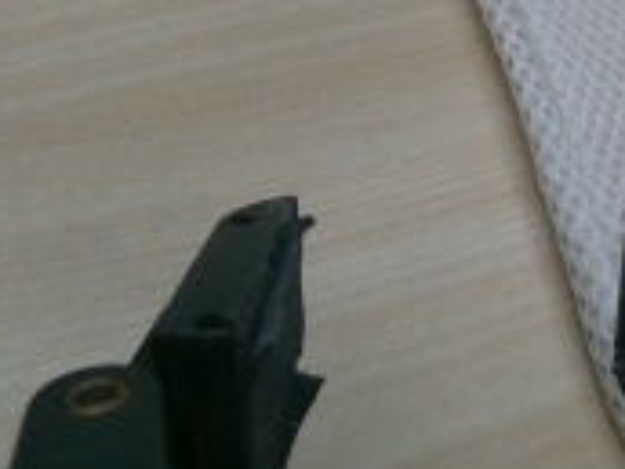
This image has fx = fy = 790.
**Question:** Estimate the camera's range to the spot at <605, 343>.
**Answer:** About 0.146 m

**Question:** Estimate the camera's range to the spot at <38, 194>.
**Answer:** About 0.146 m

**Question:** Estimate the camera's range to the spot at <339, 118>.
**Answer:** About 0.162 m

